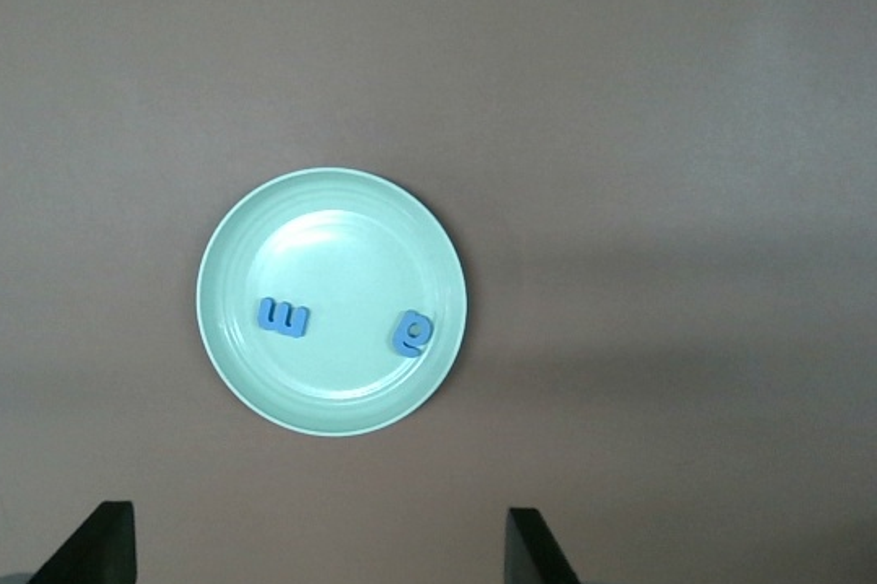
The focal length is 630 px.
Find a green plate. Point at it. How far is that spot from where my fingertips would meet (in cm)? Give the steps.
Where the fingertips would meet: pixel (321, 538), depth ≈ 16.4 cm
Green plate: pixel (340, 244), depth ≈ 47.5 cm
Forward = object depth - fingertip depth = 47.5 - 16.4 = 31.1 cm
Right of the fingertips ≈ -0.5 cm
Down from the fingertips ≈ -10.3 cm
Total distance = sqrt(forward^2 + right^2 + down^2) = sqrt(31.1^2 + (-0.5)^2 + (-10.3)^2) = 32.8 cm
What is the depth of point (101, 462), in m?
0.524
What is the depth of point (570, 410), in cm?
48.2
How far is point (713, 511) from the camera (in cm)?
48.3
